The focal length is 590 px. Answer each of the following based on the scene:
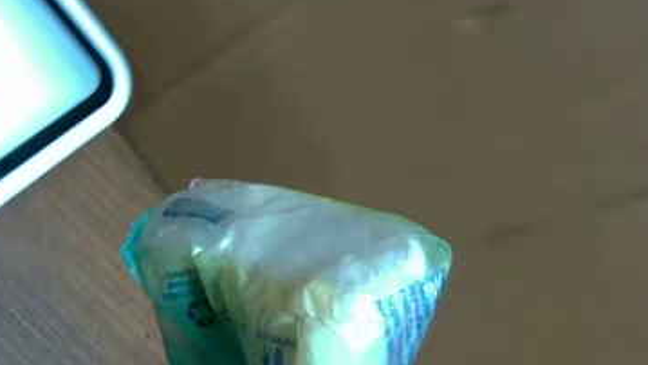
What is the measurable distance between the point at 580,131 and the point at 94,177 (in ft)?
0.831

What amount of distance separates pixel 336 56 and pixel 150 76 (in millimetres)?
116

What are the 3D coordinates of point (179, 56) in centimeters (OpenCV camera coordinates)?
(-7.5, -6.5, 31.4)

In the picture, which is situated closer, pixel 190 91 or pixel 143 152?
pixel 190 91

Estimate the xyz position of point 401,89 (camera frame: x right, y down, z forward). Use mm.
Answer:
(35, -41, 265)

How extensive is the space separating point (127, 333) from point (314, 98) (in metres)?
0.162

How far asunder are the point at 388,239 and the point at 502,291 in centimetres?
23.6

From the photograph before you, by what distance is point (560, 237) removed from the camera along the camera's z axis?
0.266 metres

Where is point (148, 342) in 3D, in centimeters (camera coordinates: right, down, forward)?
(-9.7, 8.9, 32.4)

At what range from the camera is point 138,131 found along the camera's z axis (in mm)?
356

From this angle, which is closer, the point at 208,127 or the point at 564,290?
the point at 564,290

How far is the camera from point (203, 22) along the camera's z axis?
0.973ft

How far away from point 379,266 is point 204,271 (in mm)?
25

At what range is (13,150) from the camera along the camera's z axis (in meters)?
0.234

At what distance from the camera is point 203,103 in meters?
0.323

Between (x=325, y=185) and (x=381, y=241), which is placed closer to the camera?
(x=381, y=241)

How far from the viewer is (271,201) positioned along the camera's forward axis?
9.5 cm

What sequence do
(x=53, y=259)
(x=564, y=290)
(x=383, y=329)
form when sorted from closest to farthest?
(x=383, y=329) < (x=564, y=290) < (x=53, y=259)

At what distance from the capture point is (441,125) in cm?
26.4

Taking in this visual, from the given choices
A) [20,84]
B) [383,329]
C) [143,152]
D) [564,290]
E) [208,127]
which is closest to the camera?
[383,329]

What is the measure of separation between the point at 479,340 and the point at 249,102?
18.3 cm

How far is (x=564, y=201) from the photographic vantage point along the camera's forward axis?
0.837 feet

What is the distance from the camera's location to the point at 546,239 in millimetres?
270
